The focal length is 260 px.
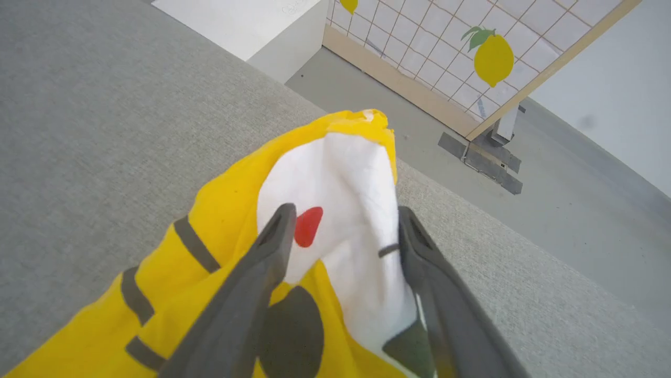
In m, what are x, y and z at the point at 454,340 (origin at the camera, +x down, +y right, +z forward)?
(0.036, 0.028, 0.060)

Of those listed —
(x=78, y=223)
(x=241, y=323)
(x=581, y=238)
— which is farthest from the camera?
(x=581, y=238)

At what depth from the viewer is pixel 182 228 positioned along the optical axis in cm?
11.9

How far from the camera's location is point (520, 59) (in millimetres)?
466

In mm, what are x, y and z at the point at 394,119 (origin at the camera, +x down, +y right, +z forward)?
(-173, 152, 655)

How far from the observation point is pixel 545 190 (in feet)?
2.199

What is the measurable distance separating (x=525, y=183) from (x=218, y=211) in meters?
0.775

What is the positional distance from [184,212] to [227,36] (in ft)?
1.454

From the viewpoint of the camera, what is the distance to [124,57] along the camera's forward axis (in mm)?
163

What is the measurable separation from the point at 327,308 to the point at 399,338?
1.00 inches

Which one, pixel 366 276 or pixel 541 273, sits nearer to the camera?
pixel 366 276

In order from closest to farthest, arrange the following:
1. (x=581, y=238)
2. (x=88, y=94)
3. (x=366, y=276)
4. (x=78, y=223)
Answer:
(x=366, y=276), (x=78, y=223), (x=88, y=94), (x=581, y=238)

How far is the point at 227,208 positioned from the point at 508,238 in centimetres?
19.0

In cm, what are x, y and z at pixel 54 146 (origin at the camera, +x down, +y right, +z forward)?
(-2.2, -14.9, 12.9)

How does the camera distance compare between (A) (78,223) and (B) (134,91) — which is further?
(B) (134,91)

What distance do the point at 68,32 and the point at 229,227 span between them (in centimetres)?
18.1

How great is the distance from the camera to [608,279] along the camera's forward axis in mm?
602

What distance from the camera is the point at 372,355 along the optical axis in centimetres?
8.4

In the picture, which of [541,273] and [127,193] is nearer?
[127,193]

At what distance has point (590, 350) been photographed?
6.29 inches

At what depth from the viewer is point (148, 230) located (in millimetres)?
125

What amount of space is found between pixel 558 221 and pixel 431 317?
791 millimetres

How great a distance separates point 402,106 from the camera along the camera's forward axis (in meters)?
0.677
